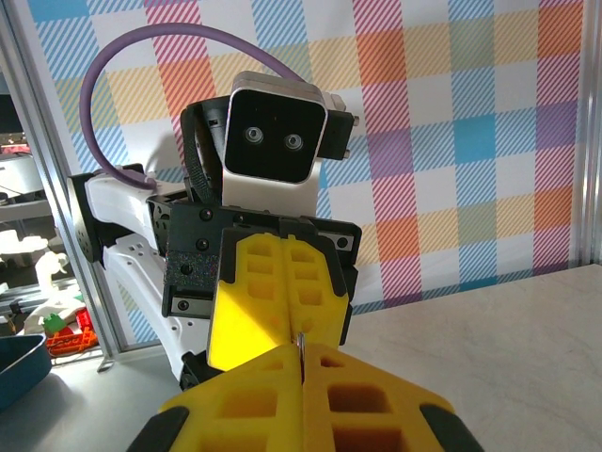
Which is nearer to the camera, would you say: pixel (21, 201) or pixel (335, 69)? Pixel (335, 69)
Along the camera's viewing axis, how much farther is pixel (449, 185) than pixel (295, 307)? 24.3 inches
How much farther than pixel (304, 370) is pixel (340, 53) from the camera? 22.7 inches
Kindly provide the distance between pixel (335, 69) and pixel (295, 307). 24.3 inches
